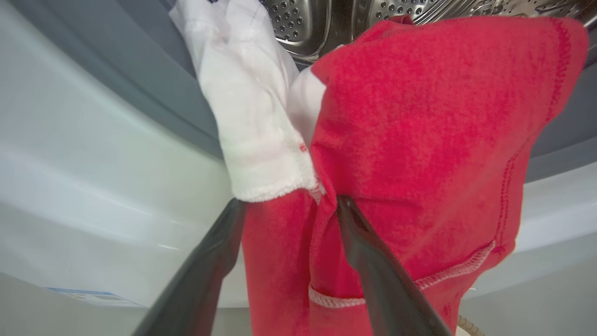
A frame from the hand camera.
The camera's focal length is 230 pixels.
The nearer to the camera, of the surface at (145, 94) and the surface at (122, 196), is the surface at (145, 94).
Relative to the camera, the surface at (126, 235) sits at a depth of 15.0 centimetres.
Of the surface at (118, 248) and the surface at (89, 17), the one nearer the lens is the surface at (89, 17).
